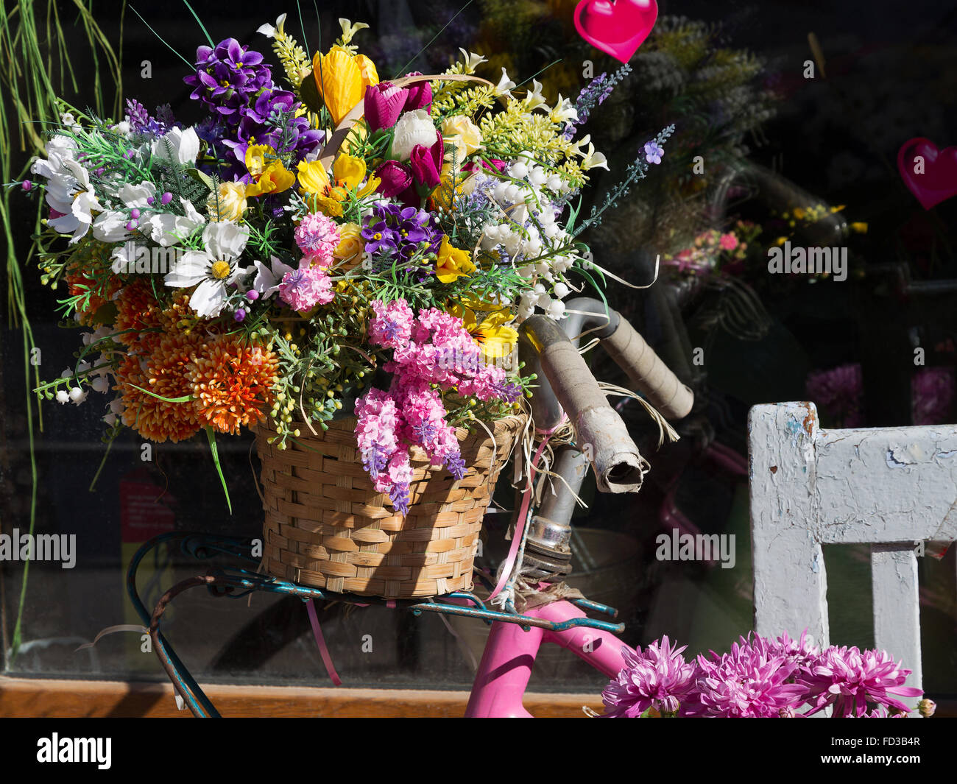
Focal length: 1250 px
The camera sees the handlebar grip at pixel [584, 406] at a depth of 1021 mm.
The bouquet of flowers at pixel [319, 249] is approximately 499 mm in width.
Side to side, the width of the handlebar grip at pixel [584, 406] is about 34 mm.
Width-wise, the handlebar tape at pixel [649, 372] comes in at 35 mm.
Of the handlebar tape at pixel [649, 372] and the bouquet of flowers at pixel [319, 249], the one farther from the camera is the handlebar tape.
